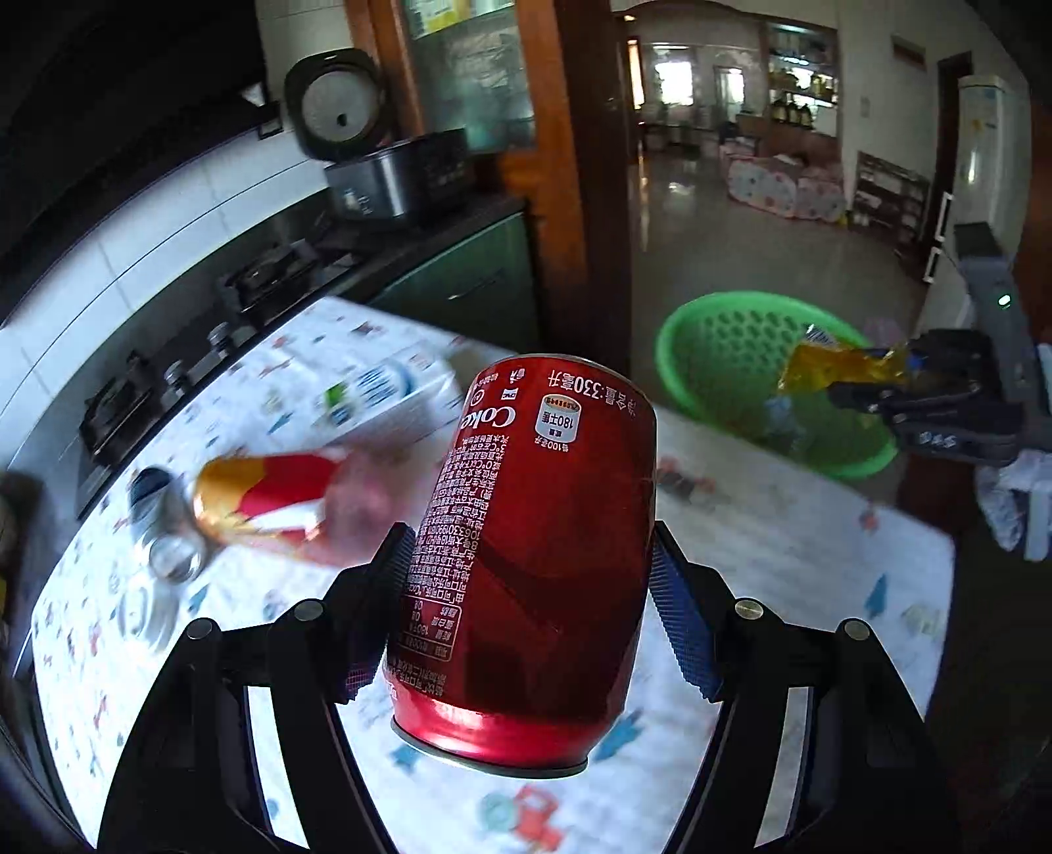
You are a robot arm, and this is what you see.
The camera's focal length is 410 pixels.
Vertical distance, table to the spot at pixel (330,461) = 2.5 inches
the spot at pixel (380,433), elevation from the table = 1.0 inches
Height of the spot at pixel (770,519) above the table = 0.0 inches
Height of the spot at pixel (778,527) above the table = 0.0 inches
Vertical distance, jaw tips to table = 3.6 inches
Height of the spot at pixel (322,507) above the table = 2.5 inches
